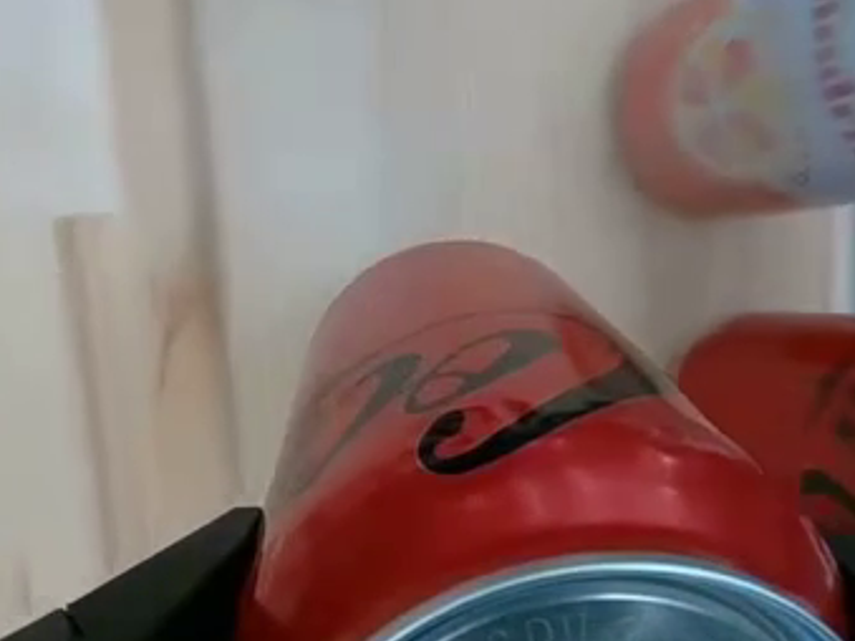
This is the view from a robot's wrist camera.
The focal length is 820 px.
Viewed through the wrist-mounted camera, the pink can at (815, 76) is displaced vertically from the gripper's boresight by 6 centimeters up.
In the end effector's own frame, reaching the red cola can at (488, 458) takes a move of 1 centimeter left, 3 centimeters up and 3 centimeters back.
Looking down the gripper's axis, the fingertips are behind the pink can at (815, 76) by 8 centimeters.
The left/right displacement of the pink can at (815, 76) relative to the tool tip is 6 centimeters right.
